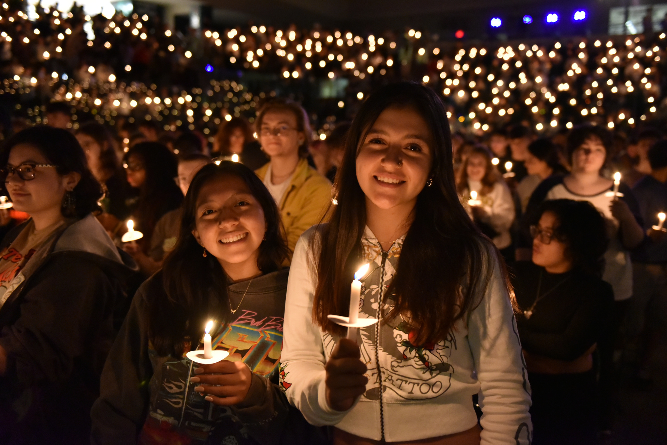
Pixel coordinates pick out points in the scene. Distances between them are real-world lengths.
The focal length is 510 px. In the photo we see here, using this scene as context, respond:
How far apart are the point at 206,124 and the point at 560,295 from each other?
1013cm

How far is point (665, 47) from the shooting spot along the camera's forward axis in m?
12.1

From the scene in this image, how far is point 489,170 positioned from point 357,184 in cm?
369

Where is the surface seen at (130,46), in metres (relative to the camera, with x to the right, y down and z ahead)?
(-4.79, -4.14, 11.92)

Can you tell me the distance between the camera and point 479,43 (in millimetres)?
15891

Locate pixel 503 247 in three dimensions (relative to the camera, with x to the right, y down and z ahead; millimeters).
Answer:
(1567, 227, 4656)

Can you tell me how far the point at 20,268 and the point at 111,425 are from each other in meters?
0.95

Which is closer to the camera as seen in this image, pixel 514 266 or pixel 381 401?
pixel 381 401

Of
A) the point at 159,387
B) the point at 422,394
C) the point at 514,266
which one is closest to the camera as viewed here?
the point at 422,394

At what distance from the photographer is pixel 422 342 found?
146cm

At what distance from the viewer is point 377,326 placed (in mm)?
1518

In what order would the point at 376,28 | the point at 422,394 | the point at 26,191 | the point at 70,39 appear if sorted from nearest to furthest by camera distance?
1. the point at 422,394
2. the point at 26,191
3. the point at 70,39
4. the point at 376,28

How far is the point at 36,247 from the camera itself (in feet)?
7.83

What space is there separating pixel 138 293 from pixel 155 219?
2.00 meters

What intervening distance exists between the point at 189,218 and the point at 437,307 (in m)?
1.15

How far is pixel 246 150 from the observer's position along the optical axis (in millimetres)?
5285

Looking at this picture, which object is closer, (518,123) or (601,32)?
(518,123)

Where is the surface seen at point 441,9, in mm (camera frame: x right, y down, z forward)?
(4503, -8875, 21094)

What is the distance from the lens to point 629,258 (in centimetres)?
363

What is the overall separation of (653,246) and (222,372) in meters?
4.10

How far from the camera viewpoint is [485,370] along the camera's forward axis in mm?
1468

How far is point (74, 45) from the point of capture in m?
10.9

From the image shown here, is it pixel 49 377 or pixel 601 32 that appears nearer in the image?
pixel 49 377
